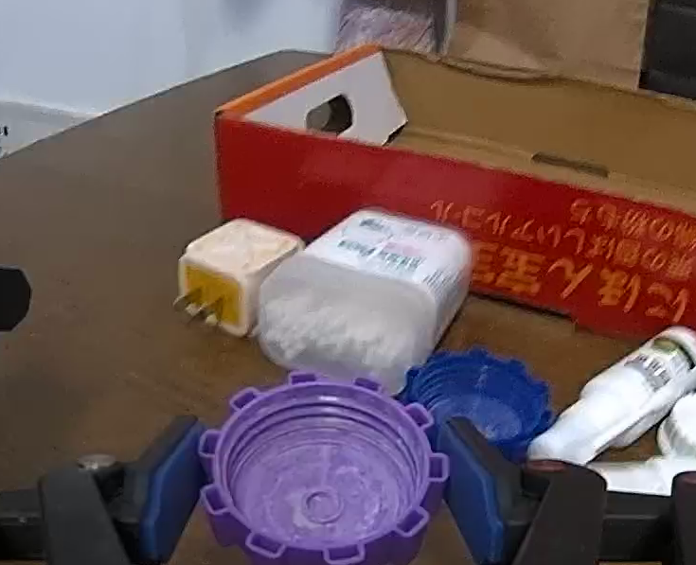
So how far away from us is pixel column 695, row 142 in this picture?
46.5 cm
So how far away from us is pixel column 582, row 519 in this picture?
8.3 cm
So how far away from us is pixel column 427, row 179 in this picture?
31.8 cm
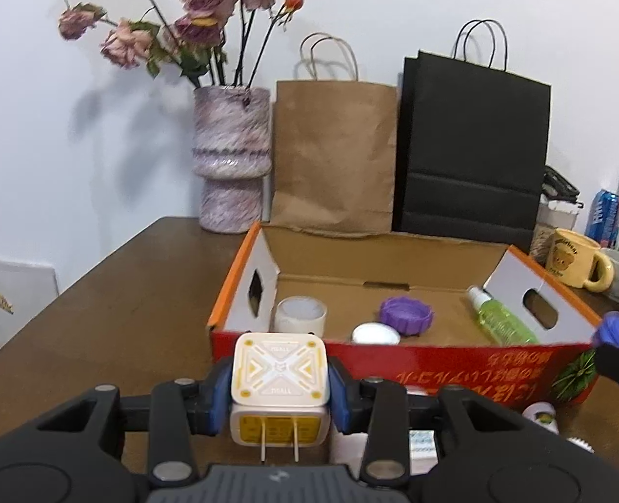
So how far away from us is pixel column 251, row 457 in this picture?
20.0 cm
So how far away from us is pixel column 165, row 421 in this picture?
7.2 cm
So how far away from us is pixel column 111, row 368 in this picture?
26.2 cm
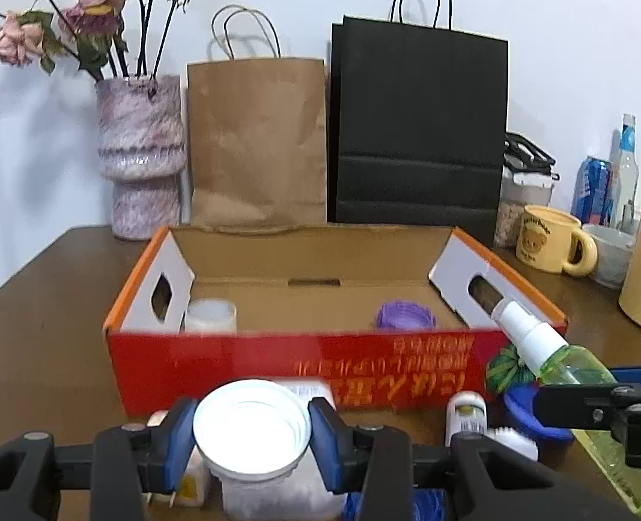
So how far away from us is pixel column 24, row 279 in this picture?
48.3 cm
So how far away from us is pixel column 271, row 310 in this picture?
44.9 cm
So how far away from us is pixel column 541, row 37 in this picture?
68.3 cm
